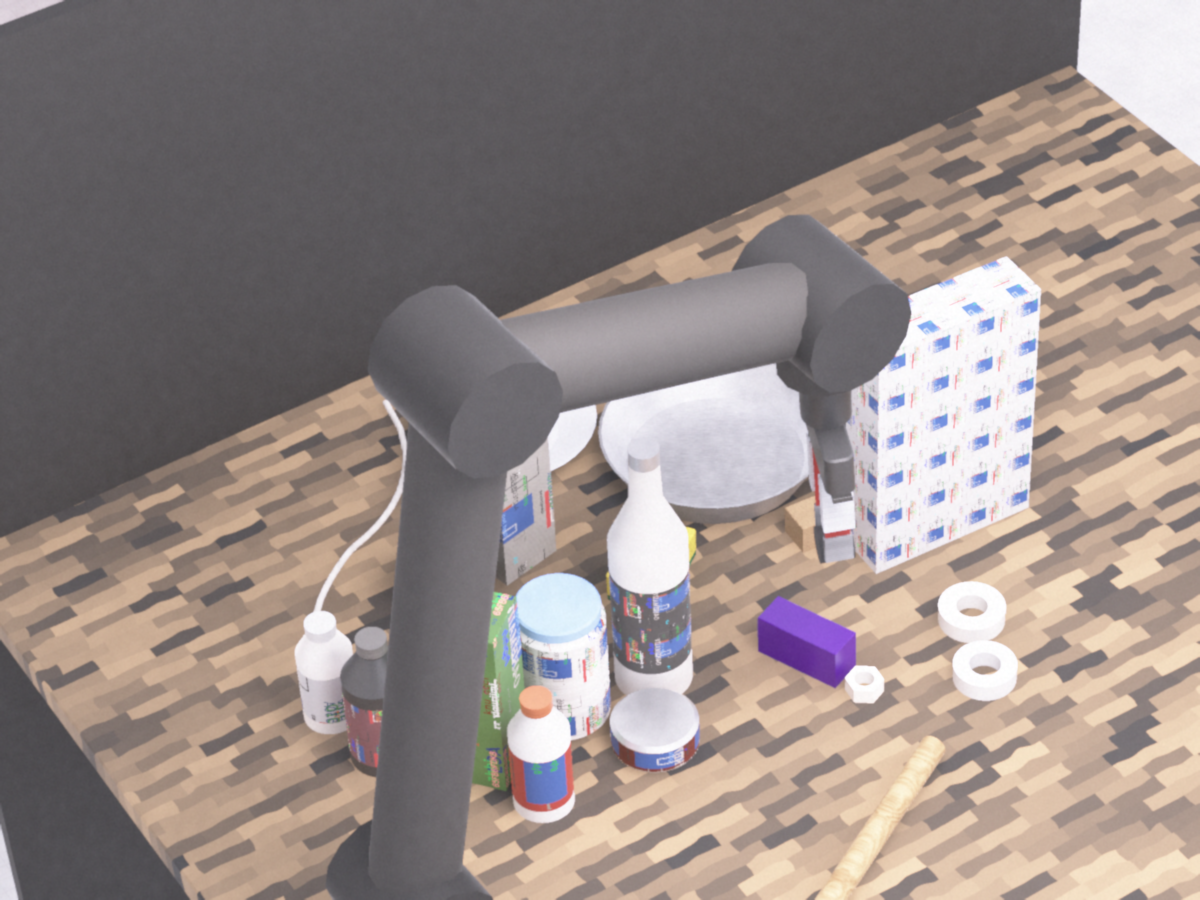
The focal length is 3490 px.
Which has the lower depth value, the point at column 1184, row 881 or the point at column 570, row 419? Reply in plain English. Comparing the point at column 1184, row 881 with the point at column 570, row 419, the nearer to the camera is the point at column 1184, row 881.
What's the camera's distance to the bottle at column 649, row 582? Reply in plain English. The picture puts the bottle at column 649, row 582 at a depth of 3.27 metres.
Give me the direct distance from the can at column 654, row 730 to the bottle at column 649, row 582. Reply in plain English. The direct distance between the can at column 654, row 730 and the bottle at column 649, row 582 works out to 0.15 metres.
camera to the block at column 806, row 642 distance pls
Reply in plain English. The z-distance from the camera to the block at column 806, row 642 is 3.37 metres.
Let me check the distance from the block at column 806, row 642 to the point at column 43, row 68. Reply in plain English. The block at column 806, row 642 and the point at column 43, row 68 are 0.91 metres apart.
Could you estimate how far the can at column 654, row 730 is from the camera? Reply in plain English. Measured from the camera, the can at column 654, row 730 is 3.31 metres away.
